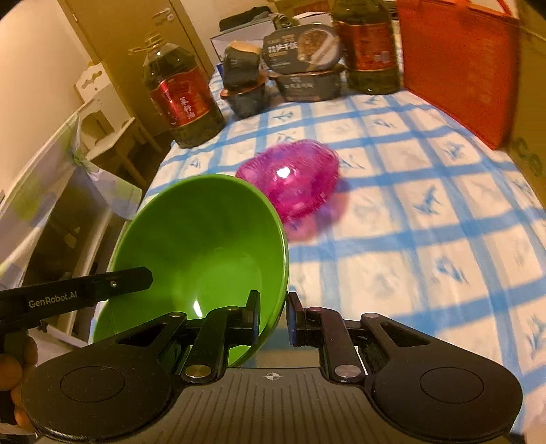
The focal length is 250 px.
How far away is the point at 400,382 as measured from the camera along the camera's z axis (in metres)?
0.049

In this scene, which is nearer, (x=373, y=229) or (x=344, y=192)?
(x=373, y=229)

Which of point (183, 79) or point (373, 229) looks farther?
point (183, 79)

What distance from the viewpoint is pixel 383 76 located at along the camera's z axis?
51.9 cm

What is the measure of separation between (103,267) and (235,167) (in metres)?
0.722

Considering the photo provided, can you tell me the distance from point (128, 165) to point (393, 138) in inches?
61.82

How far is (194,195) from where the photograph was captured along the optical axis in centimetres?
18.0

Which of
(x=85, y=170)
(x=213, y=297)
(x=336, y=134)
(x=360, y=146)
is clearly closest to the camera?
(x=213, y=297)

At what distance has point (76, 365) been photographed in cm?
4.7

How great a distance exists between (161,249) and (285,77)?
59.2 centimetres

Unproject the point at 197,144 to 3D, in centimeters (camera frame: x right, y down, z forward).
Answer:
(-20.6, -25.8, 66.2)

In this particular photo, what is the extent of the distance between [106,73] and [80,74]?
0.408 m

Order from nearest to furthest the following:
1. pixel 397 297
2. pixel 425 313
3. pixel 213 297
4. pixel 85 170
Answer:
1. pixel 213 297
2. pixel 425 313
3. pixel 397 297
4. pixel 85 170

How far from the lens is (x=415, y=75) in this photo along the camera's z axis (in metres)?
0.474

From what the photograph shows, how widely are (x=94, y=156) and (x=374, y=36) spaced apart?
5.503 ft

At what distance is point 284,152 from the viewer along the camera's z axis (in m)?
0.446

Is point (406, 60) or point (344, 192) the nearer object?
point (344, 192)

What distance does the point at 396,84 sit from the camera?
21.20 inches

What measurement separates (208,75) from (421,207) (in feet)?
6.486

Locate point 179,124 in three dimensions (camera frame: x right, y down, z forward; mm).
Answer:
(-249, -304, 614)

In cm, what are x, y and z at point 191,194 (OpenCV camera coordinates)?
(-5.8, -3.1, 18.0)

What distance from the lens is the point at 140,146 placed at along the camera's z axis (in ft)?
6.818

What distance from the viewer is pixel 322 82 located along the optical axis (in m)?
0.556
